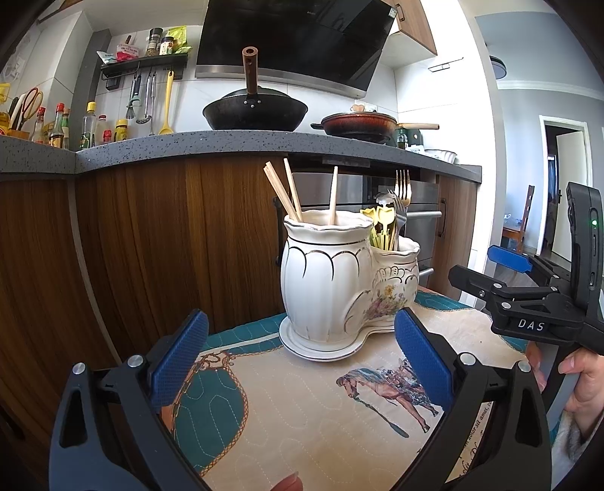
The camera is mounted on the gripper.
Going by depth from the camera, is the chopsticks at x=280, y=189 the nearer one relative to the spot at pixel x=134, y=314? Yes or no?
yes
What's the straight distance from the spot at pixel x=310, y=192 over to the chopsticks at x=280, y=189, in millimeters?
322 mm
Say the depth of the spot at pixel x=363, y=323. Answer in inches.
9.5 in
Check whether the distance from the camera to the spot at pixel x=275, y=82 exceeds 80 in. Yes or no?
no
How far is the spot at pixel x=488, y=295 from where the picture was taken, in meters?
0.121 m
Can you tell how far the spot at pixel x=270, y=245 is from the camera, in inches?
19.7 in
